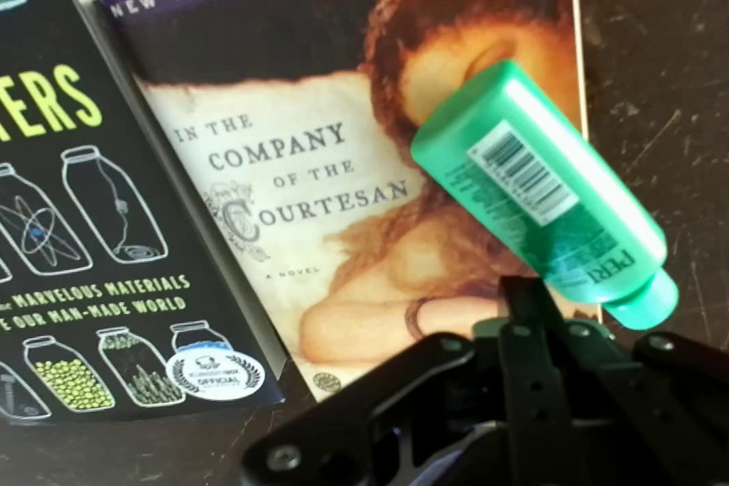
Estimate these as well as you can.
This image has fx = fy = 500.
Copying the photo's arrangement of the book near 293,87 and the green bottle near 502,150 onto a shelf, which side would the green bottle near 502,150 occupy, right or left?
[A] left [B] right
B
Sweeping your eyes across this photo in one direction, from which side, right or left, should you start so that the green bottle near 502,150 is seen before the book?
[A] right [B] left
A
